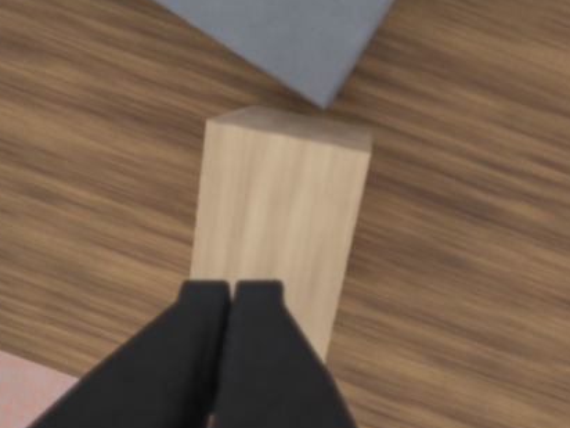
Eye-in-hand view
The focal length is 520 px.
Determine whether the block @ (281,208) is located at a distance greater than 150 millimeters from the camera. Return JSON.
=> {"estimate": false}
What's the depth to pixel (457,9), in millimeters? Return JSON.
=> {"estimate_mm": 130}
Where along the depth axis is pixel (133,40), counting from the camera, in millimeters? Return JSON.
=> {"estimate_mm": 145}
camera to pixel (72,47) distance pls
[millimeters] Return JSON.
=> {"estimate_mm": 148}
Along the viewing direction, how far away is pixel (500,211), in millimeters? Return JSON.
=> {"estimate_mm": 141}
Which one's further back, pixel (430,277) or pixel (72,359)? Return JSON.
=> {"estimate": "pixel (72,359)"}
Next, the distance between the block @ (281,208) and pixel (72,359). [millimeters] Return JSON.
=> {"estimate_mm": 113}
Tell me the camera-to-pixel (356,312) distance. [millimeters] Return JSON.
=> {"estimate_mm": 156}
